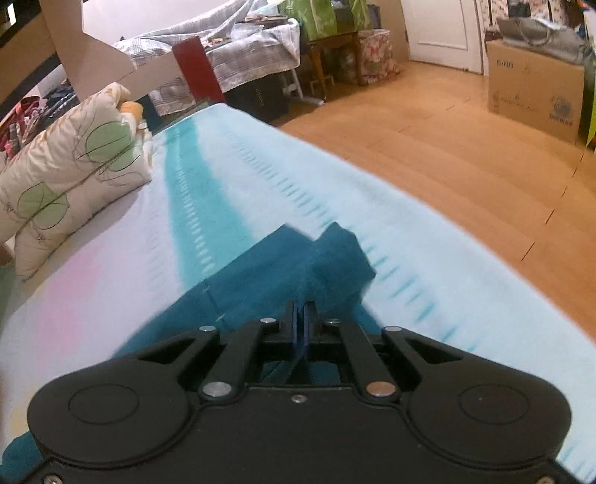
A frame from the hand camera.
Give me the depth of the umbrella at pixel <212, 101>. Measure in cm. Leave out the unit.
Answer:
No umbrella in this image.
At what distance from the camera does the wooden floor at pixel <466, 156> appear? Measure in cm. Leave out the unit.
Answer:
83.4
